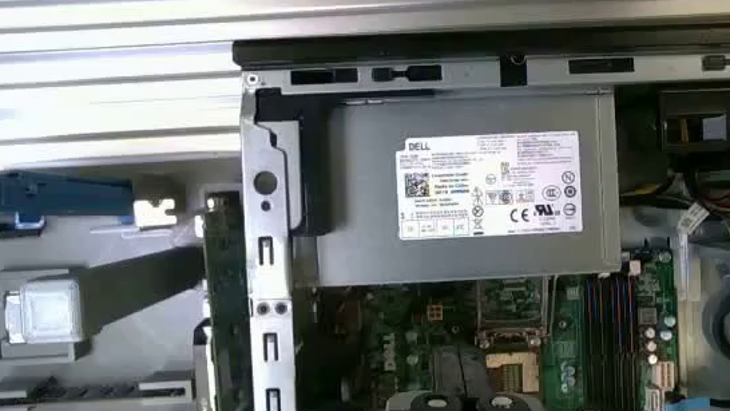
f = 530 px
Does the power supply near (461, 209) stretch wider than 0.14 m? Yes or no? No.
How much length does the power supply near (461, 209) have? 0.121 m.
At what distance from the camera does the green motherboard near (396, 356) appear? 0.366 m.
